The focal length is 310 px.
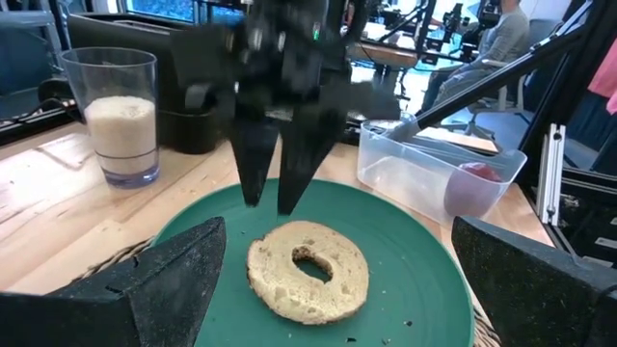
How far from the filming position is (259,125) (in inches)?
9.60

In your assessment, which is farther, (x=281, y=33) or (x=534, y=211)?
(x=534, y=211)

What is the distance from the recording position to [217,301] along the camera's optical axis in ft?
0.819

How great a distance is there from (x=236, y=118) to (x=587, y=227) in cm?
62.1

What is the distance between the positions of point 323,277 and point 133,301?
22.4cm

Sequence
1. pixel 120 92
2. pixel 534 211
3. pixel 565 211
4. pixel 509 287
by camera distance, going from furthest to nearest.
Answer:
pixel 565 211, pixel 534 211, pixel 120 92, pixel 509 287

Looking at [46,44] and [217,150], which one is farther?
[46,44]

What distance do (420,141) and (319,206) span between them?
283 mm

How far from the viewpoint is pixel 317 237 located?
292mm

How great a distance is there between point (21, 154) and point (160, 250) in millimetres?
484

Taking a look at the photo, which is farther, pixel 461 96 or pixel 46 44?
pixel 46 44

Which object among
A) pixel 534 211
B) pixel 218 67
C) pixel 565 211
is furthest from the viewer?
pixel 565 211

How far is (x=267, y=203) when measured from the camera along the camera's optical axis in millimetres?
344

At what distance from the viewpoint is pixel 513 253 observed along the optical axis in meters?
0.079

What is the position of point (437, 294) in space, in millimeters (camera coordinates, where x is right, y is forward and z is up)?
(106, 263, -99)

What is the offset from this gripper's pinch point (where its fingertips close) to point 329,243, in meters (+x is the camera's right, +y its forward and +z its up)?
(0.006, 0.177, -0.042)

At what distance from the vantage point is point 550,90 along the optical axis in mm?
466

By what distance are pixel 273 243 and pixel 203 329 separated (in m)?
0.085

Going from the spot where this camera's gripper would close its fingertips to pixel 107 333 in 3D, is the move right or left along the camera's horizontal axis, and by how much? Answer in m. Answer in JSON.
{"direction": "left", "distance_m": 0.046}

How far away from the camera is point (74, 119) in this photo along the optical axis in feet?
1.664

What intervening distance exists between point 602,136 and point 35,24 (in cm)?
519.6

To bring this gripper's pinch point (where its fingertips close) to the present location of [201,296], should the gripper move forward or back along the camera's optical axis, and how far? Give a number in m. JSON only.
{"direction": "back", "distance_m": 0.022}

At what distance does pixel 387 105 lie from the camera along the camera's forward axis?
0.589 feet

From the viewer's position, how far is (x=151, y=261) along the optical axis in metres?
0.072

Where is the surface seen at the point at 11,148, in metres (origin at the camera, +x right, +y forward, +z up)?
(-0.408, 0.419, 0.038)

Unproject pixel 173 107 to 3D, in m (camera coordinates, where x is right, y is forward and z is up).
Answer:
(-0.196, 0.440, 0.099)

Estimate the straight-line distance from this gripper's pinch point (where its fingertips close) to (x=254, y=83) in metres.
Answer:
0.107
